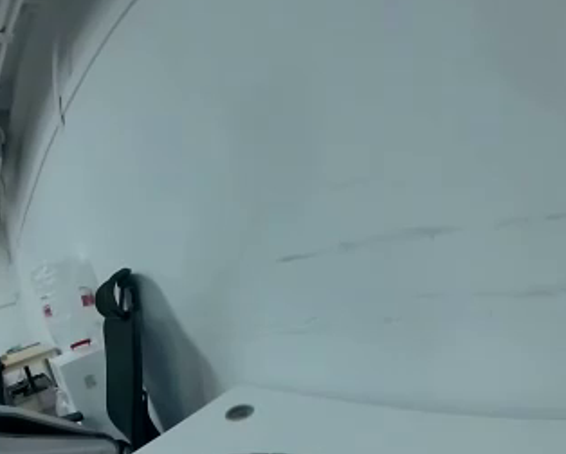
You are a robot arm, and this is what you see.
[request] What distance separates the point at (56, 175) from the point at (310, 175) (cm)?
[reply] 178.3 centimeters.
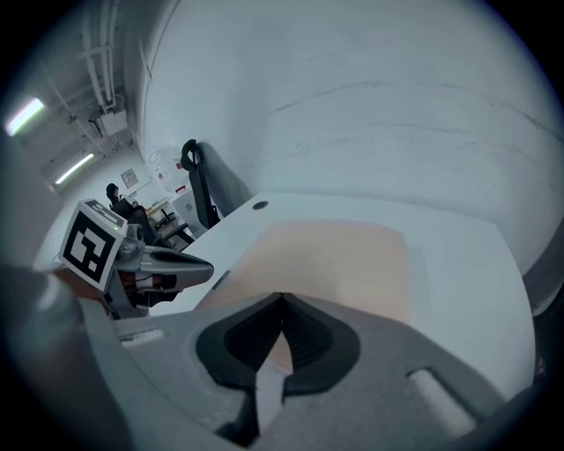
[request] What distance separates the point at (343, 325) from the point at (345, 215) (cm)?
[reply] 31.9 centimeters.
